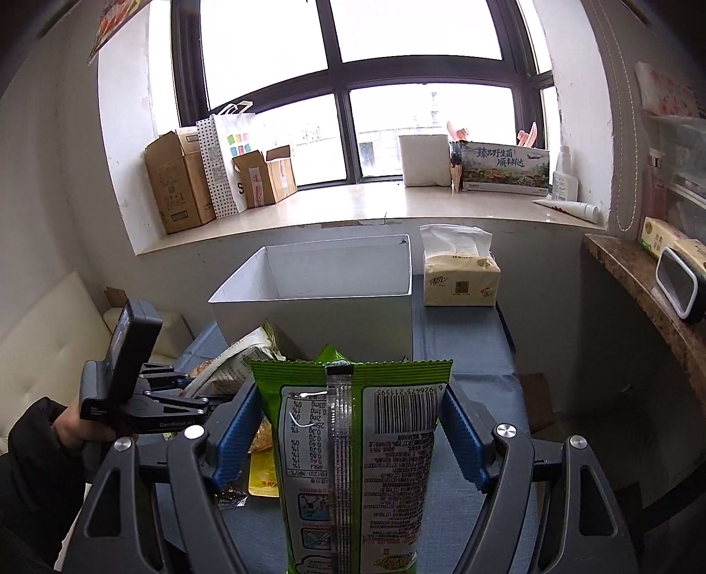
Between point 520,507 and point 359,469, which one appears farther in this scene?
point 359,469

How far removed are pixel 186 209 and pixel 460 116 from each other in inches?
43.39

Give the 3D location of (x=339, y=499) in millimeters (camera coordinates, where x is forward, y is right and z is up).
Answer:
(84, -3, -73)

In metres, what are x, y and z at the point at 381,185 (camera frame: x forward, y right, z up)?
(0.921, 0.120, 0.440)

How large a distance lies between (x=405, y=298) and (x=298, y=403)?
229mm

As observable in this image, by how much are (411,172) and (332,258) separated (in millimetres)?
507

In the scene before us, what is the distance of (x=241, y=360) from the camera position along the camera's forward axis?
0.919 feet

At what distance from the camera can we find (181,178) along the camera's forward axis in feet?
2.51

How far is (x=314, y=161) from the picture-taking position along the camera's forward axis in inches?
40.97

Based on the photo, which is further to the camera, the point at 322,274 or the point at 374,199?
the point at 374,199

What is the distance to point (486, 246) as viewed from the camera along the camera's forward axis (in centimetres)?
41.7

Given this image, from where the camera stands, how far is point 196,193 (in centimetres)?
80.7

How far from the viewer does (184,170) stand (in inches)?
29.38

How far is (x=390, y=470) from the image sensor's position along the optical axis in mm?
87

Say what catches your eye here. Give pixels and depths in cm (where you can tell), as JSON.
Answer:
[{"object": "tissue pack", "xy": [459, 283], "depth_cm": 43.5}, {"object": "white box", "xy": [318, 327], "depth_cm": 34.7}, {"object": "green snack bag", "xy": [353, 442], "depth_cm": 8.9}, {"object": "stone counter", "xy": [640, 274]}]

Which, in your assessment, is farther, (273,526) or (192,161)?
(192,161)

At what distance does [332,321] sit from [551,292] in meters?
0.55

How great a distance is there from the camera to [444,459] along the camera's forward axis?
24.4 cm
